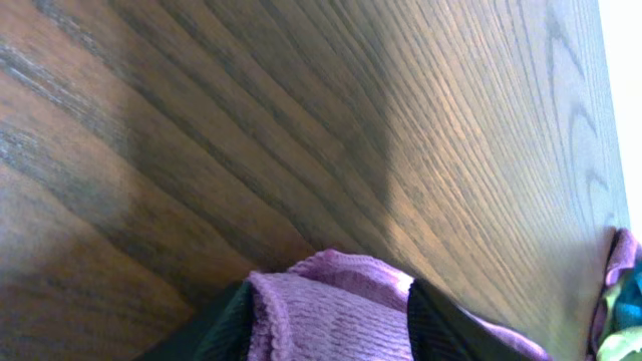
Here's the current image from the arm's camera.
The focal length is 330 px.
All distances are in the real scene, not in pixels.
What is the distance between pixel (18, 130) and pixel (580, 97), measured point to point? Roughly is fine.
0.37 metres.
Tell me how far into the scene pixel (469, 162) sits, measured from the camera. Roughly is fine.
0.18 metres.
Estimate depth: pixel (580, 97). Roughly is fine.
0.29 metres.
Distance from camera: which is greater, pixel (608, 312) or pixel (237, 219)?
Pixel (608, 312).
